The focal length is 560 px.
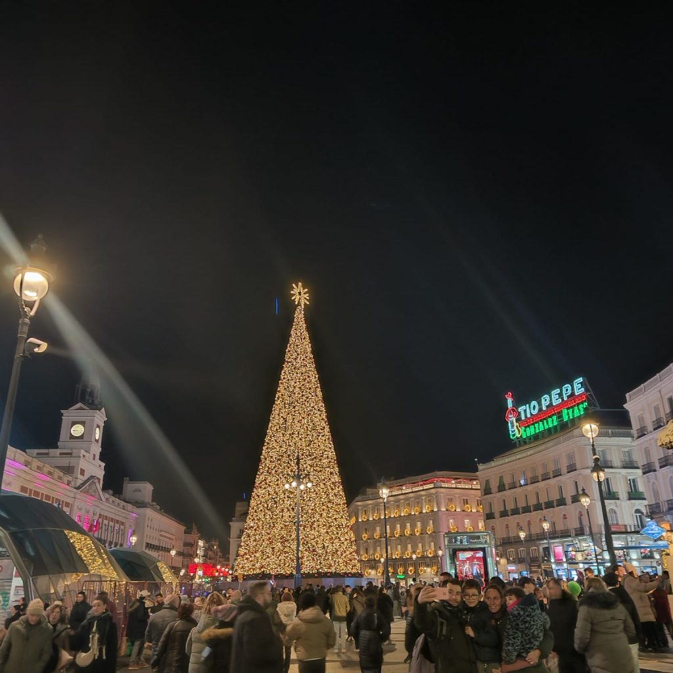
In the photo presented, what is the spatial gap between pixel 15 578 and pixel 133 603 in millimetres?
4082

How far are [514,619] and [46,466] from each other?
5917 cm

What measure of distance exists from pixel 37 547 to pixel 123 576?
5.50m

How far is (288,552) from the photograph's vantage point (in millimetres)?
29203

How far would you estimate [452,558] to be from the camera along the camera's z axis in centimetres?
3500

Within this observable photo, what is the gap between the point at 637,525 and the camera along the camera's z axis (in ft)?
168

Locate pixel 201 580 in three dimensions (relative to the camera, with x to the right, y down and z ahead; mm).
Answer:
(-13829, 24999, 57562)

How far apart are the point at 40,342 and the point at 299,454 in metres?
21.4

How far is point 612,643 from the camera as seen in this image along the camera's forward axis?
246 inches

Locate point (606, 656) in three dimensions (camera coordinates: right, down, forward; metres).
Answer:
(2.99, 3.56, 6.24)

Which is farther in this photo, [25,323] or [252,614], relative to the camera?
[25,323]

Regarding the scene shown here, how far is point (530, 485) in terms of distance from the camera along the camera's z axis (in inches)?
2452

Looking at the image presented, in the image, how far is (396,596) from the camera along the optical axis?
30.3 metres

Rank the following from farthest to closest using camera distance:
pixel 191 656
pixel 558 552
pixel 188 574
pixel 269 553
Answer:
1. pixel 188 574
2. pixel 558 552
3. pixel 269 553
4. pixel 191 656

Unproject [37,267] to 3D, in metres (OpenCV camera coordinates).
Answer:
(-4.83, -1.11, 9.09)

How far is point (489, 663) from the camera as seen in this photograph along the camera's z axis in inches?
208

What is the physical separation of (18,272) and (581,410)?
5723 centimetres

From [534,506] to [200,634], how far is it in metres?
60.4

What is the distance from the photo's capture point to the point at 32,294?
895 centimetres

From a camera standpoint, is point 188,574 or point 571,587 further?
point 188,574

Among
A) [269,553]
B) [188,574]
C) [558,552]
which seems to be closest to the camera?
[269,553]

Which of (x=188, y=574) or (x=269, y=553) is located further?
(x=188, y=574)

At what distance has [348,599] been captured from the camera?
16312 millimetres
